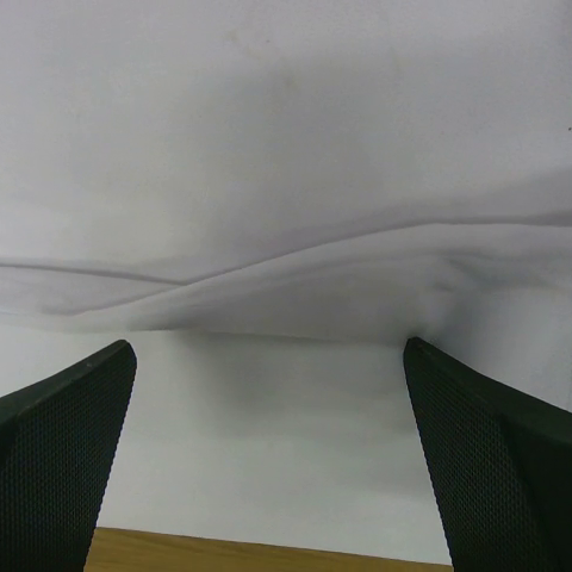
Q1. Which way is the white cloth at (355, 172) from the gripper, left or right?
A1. Right.

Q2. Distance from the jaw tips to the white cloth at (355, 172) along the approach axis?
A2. 0.032 meters.

